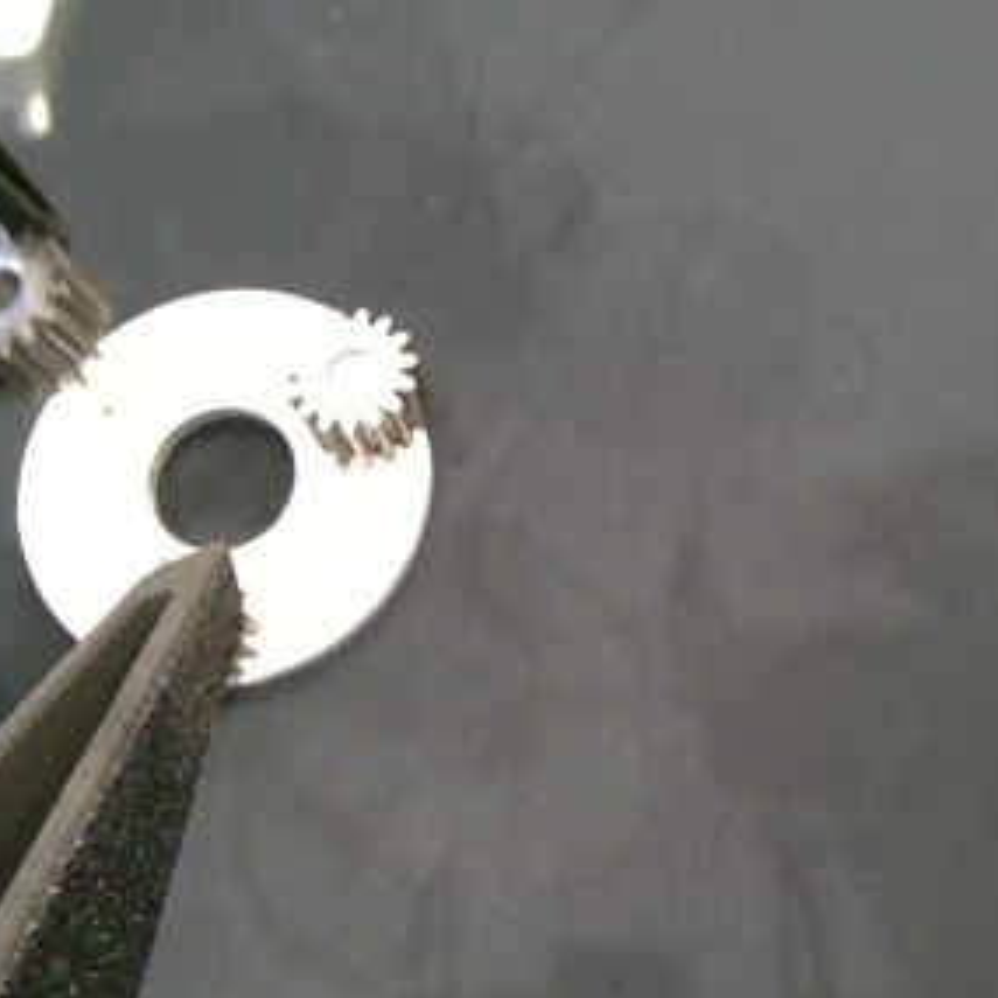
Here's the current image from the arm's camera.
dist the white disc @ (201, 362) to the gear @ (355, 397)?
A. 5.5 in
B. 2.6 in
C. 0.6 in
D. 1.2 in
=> B
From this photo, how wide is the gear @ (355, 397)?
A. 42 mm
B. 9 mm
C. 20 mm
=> A
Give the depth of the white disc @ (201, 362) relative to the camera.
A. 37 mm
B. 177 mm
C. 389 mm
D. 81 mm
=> C
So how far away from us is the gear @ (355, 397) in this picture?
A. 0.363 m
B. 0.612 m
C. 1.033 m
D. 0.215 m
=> A
